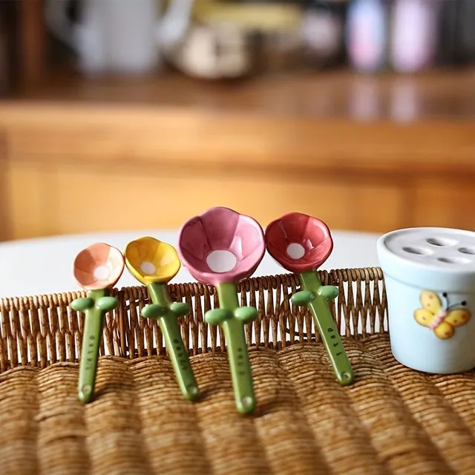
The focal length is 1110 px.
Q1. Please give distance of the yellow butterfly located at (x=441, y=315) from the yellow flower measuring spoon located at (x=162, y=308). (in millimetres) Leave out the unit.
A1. 155

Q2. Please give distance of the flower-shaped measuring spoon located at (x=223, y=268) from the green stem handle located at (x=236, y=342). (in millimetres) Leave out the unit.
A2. 52

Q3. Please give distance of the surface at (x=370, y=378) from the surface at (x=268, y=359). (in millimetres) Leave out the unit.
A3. 61

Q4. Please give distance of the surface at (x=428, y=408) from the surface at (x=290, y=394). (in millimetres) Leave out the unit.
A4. 76

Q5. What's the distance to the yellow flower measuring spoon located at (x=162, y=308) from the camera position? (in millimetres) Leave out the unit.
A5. 617

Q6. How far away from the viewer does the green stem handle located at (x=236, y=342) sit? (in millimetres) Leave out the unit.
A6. 607

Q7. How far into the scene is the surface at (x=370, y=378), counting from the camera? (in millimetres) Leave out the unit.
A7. 632

